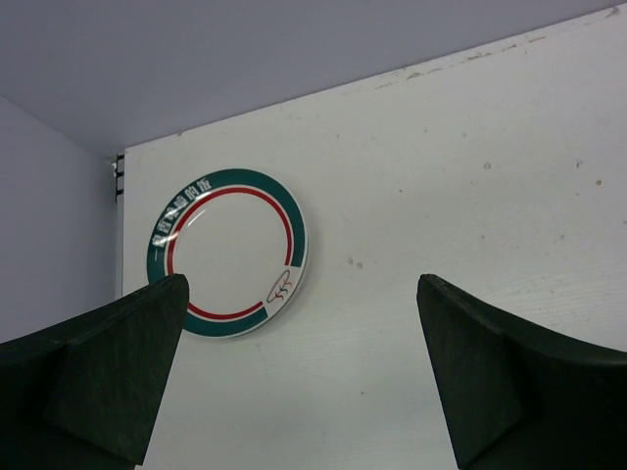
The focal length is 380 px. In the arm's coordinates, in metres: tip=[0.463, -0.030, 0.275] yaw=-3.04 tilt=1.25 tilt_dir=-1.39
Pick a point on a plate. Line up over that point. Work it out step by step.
Plate: at (231, 232)
Going straight down, the gripper lands at: (374, 342)
Offset right in the picture: about -0.160 m
Offset up in the picture: about 0.131 m
Picture right, in the arm's axes = (cos(yaw), sin(yaw)) = (cos(-3.04), sin(-3.04)) = (-0.995, -0.101)
Picture up, in the arm's axes = (-sin(yaw), cos(yaw)) = (0.101, -0.995)
Move = offset right * picture right + offset up * picture up = -0.160 * (-0.995, -0.101) + 0.131 * (0.101, -0.995) = (0.172, -0.114) m
Target = tip + move = (0.463, -0.030) + (0.172, -0.114) = (0.635, -0.144) m
Distance to move = sqrt(0.172^2 + (-0.114)^2) = 0.206 m
Already lined up (within 0.02 m)? 0.206 >= 0.02, so no
